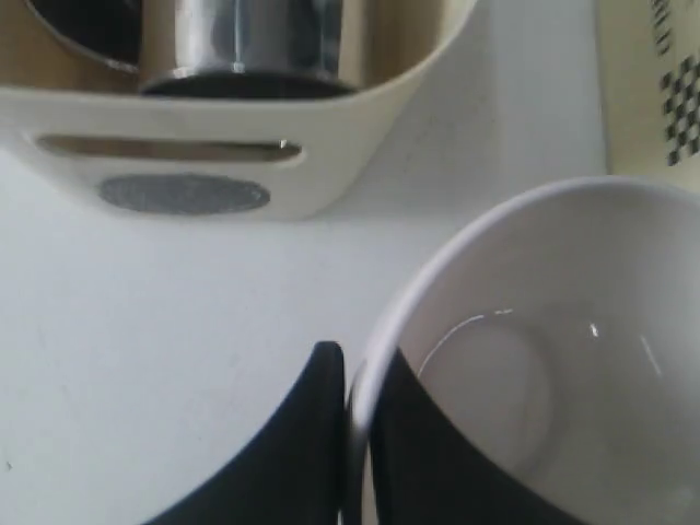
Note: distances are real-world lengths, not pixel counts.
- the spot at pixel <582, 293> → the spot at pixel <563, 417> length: 4 centimetres
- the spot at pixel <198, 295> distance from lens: 27 centimetres
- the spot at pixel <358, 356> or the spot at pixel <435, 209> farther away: the spot at pixel <435, 209>
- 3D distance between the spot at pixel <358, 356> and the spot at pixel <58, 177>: 14 centimetres
